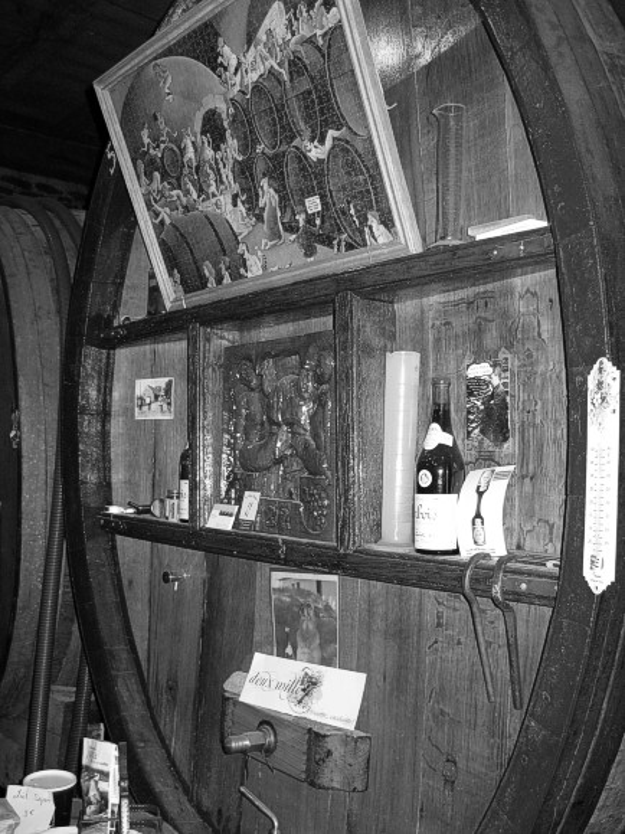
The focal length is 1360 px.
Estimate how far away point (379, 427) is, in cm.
246.5
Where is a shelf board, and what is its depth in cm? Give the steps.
Position in the image: (349, 281)
Endpoints: (90, 337), (552, 242)
Span in pixels = √((552 - 90)² + (337 - 242)²) = 472 px
Real span ≈ 82.1 cm
Depth = focal length × real span / span in pixels = 1360 × 82.1 / 472 = 236.6 cm
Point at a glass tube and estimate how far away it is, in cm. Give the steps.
Position in the image: (450, 172)
Endpoints: (448, 244), (451, 104)
Span in pixels = √((451 - 448)² + (244 - 104)²) = 140 px
Real span ≈ 24.5 cm
Depth = focal length × real span / span in pixels = 1360 × 24.5 / 140 = 238.0 cm
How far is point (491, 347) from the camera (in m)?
2.337
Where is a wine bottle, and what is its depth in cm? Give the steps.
Position in the image: (438, 478)
Endpoints: (435, 552), (442, 378)
Span in pixels = √((442 - 435)² + (552 - 378)²) = 174 px
Real span ≈ 30.2 cm
Depth = focal length × real span / span in pixels = 1360 × 30.2 / 174 = 236.0 cm
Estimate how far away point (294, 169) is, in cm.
252.4
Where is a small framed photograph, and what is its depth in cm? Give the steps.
Position in the image: (306, 617)
Endpoints: (295, 572), (314, 663)
Span in pixels = √((314 - 295)² + (663 - 572)²) = 93 px
Real span ≈ 18.1 cm
Depth = focal length × real span / span in pixels = 1360 × 18.1 / 93 = 264.7 cm
